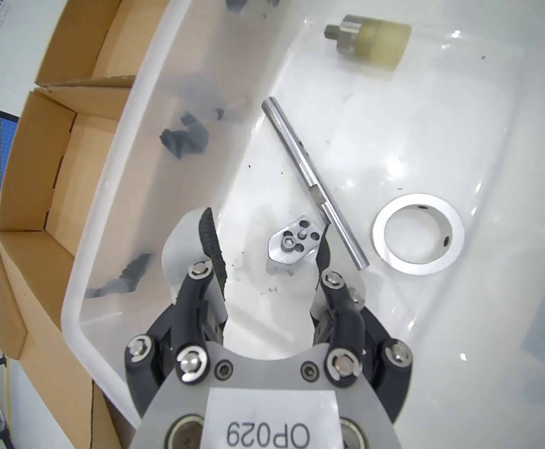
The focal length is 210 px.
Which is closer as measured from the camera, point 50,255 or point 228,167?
point 228,167

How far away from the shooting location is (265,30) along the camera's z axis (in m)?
0.160

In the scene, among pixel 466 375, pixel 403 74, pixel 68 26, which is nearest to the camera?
pixel 466 375

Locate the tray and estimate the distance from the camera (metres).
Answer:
(128, 127), 0.107 metres

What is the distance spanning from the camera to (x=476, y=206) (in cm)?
11.9

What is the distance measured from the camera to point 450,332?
0.392ft

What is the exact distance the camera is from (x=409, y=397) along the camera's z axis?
124 millimetres

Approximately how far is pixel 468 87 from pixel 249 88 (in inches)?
6.28

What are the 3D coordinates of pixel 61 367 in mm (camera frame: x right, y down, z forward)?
(-176, 120, 159)

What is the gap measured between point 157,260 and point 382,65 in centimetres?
22.4

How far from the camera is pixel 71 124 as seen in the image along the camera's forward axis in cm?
30.1

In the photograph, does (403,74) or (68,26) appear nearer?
(403,74)

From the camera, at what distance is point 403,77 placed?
0.137m

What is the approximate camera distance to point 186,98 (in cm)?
12.6

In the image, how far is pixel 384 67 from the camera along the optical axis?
141mm

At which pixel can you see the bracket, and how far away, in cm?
[294, 244], 15.4 cm

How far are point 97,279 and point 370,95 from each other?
0.222 m

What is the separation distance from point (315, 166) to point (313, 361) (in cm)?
13.2

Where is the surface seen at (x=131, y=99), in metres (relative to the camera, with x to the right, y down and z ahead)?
(-0.071, -0.069, 0.104)
